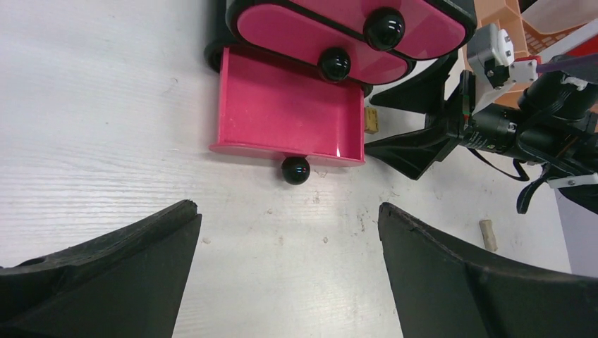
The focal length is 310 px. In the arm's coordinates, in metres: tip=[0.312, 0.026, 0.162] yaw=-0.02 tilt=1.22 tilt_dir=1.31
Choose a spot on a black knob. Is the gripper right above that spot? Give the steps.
Black knob: pixel (385, 22)
Where the gripper would land: (197, 227)
Offset right in the picture ≈ 0.073 m
Offset up in the picture ≈ 0.137 m
Picture right, in the arm's axes = (cos(yaw), sin(yaw)) = (cos(-0.02), sin(-0.02)) = (1.000, -0.020)
Picture up, in the arm's axes = (-sin(yaw), cos(yaw)) = (0.020, 1.000)
Move = offset right * picture right + offset up * picture up = 0.073 * (1.000, -0.020) + 0.137 * (0.020, 1.000) = (0.076, 0.136) m
New position = tip + move = (0.312, 0.026) + (0.076, 0.136) = (0.388, 0.162) m
Length of the move = sqrt(0.076^2 + 0.136^2) = 0.156 m
Lined up (within 0.02 m)? 0.156 >= 0.02, so no
